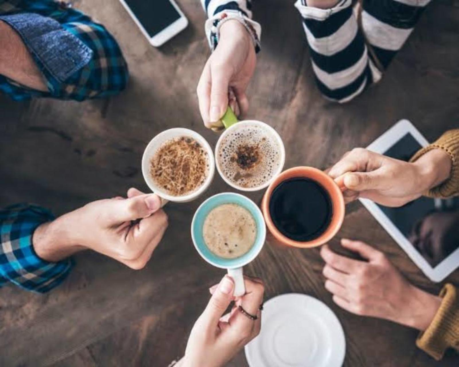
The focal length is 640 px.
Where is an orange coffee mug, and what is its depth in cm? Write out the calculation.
Position in the image: (332, 195)
Edge pixels: (266, 236), (335, 184)
Apparent size = √((335 - 266)² + (236 - 184)²) = 86 px
True size ≈ 10.2 cm
Distance = focal length × true size / apparent size = 640 × 10.2 / 86 = 75.9 cm
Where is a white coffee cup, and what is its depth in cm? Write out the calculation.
Position in the image: (237, 125)
Edge pixels: (227, 109), (270, 183)
Apparent size = √((270 - 227)² + (183 - 109)²) = 86 px
True size ≈ 10.3 cm
Distance = focal length × true size / apparent size = 640 × 10.3 / 86 = 76.7 cm
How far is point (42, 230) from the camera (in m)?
0.872
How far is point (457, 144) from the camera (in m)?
0.821
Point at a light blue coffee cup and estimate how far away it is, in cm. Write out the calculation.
Position in the image: (221, 261)
Edge pixels: (220, 194), (241, 295)
Apparent size = √((241 - 220)² + (295 - 194)²) = 103 px
True size ≈ 12.8 cm
Distance = focal length × true size / apparent size = 640 × 12.8 / 103 = 79.5 cm
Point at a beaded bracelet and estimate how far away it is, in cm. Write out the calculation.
Position in the image: (227, 18)
Edge pixels: (212, 25), (256, 32)
Apparent size = √((256 - 212)² + (32 - 25)²) = 45 px
True size ≈ 5.8 cm
Distance = focal length × true size / apparent size = 640 × 5.8 / 45 = 82.5 cm
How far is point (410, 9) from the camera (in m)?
0.854
